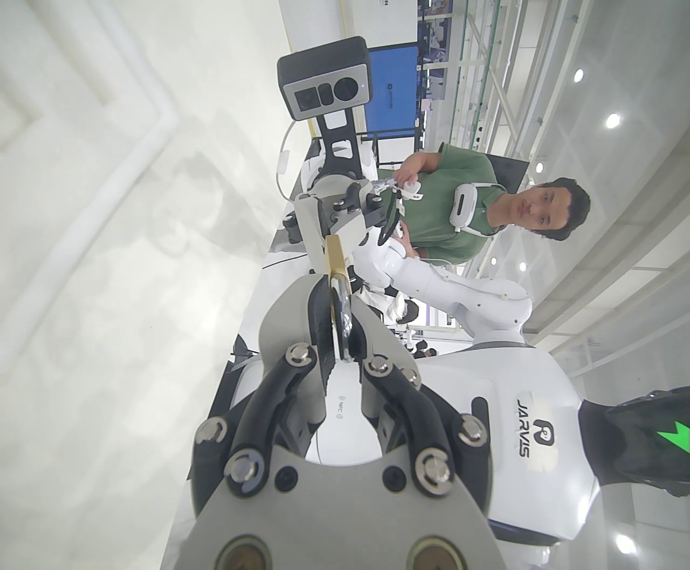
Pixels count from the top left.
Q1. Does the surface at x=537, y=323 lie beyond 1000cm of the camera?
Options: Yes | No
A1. No

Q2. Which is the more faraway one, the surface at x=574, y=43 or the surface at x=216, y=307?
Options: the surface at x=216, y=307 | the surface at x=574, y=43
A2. the surface at x=574, y=43

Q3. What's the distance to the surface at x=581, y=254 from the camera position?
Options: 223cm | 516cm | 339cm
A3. 339cm

